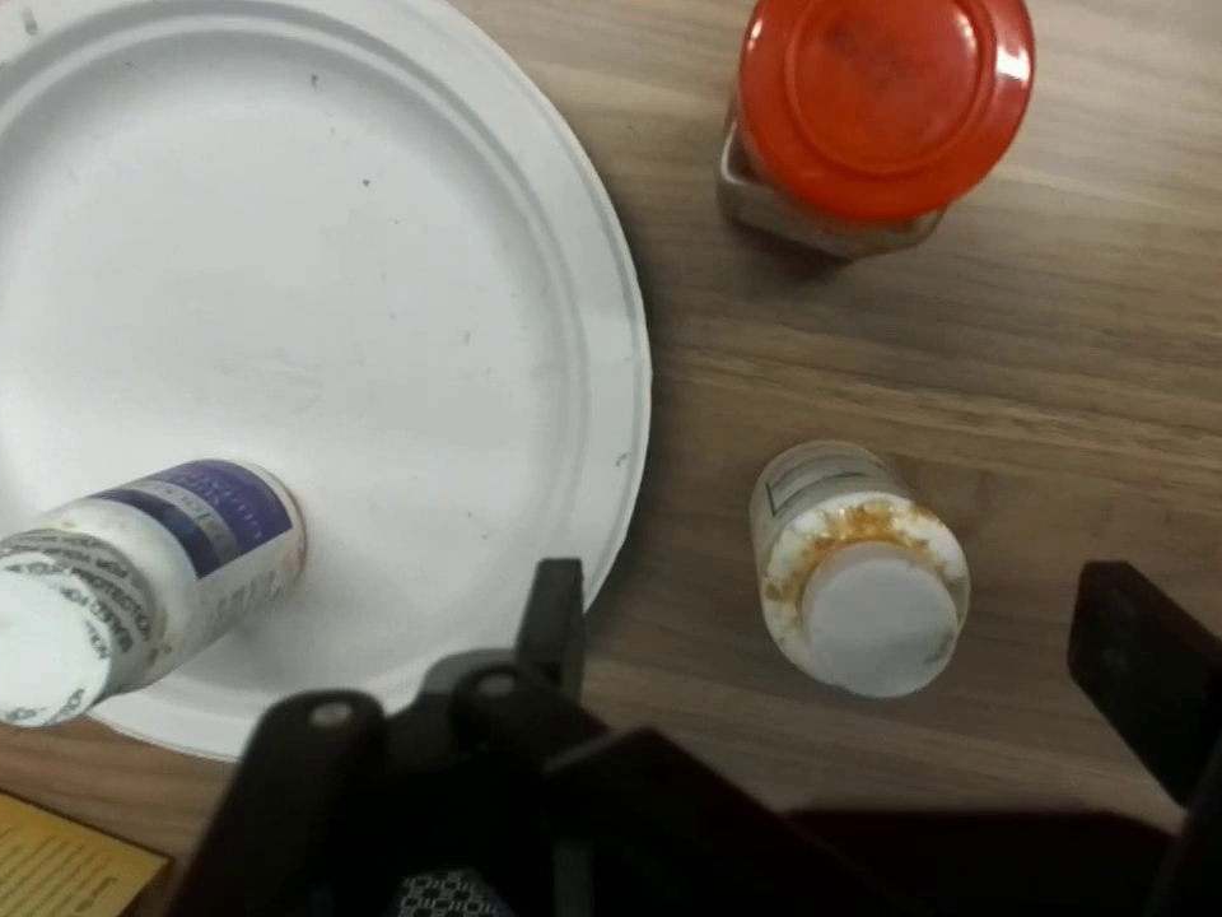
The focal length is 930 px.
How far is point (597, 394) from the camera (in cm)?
23.8
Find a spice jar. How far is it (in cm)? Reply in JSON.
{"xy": [858, 555], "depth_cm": 17.1}
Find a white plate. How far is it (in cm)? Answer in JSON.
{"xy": [236, 237], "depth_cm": 25.5}
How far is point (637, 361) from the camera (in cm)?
23.6
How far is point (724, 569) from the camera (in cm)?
26.6
